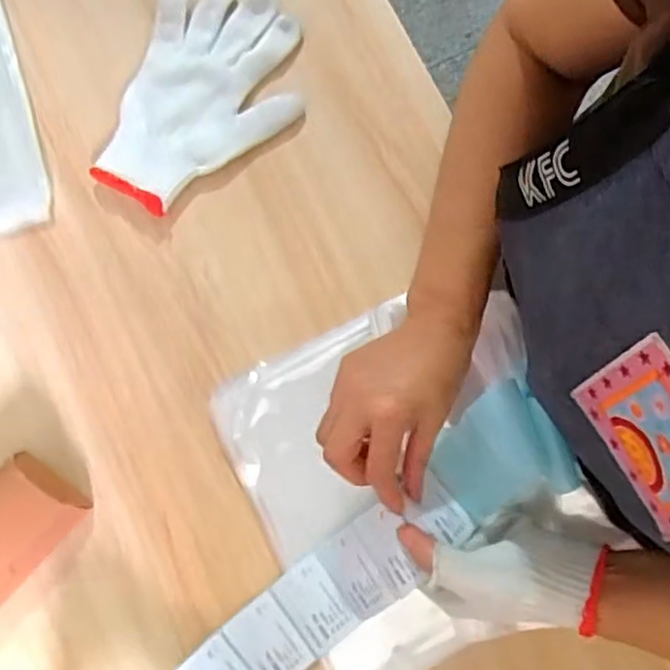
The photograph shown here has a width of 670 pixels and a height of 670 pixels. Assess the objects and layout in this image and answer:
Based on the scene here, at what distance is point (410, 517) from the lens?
468 millimetres

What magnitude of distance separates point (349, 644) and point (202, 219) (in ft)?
1.09

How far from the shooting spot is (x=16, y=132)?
2.137 feet

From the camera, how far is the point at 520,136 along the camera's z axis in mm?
410

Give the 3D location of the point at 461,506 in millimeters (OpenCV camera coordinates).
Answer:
(92, 119, 486)

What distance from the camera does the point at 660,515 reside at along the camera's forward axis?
11.77 inches

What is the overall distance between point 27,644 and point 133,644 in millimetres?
74

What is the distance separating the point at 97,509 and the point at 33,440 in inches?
2.76

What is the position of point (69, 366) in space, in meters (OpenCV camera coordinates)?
(-0.190, 0.020, 0.573)

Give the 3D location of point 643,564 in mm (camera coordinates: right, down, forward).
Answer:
(197, 146, 421)

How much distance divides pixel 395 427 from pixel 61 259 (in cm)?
31.4

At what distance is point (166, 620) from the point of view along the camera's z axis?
0.54 m

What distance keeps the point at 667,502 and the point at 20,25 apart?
61.3 cm

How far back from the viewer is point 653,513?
0.31m

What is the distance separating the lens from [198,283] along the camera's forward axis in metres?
0.57

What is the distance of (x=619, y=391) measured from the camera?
290 mm

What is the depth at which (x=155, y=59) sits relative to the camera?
22.79 inches

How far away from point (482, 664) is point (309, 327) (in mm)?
275
